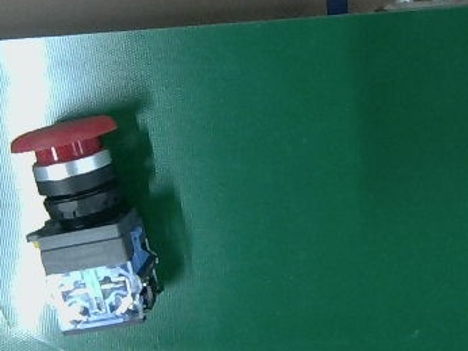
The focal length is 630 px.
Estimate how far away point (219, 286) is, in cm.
26.2
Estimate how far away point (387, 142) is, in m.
0.249
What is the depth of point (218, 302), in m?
0.263
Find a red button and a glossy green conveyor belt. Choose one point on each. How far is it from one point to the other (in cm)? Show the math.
Red button: pixel (61, 142), depth: about 22.9 cm
Glossy green conveyor belt: pixel (447, 191), depth: about 25.1 cm
Gap across the image: about 14.8 cm
Depth gap = 25.1 - 22.9 = 2.2 cm
Total distance = sqrt(gap across the image^2 + depth gap^2) = sqrt(14.8^2 + 2.2^2) = 15.0 cm
